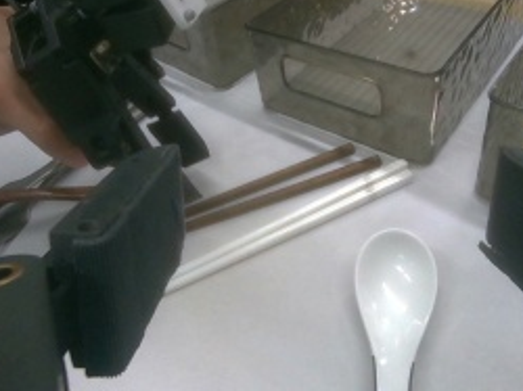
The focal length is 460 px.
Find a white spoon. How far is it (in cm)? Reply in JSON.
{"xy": [394, 281], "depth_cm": 24.0}
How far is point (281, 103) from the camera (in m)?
0.366
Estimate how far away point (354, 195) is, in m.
0.302
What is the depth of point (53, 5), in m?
0.217
